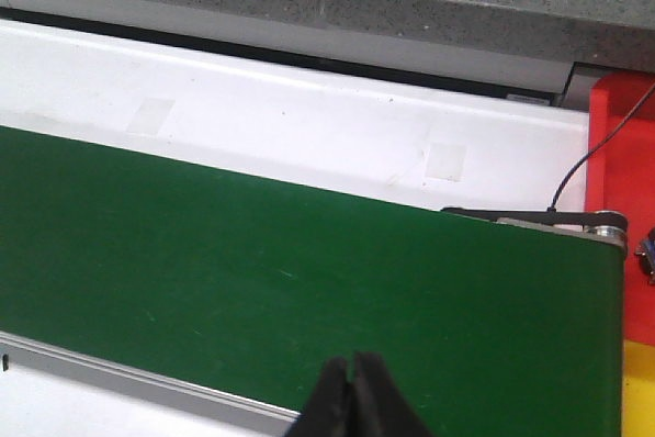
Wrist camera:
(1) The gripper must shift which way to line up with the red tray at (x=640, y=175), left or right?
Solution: Right
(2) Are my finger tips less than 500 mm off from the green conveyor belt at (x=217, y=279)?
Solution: Yes
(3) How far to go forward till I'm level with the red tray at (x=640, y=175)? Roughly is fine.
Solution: ~35 cm
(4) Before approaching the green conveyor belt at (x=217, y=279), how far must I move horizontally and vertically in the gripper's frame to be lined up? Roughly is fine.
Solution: 8 cm left, then 6 cm down
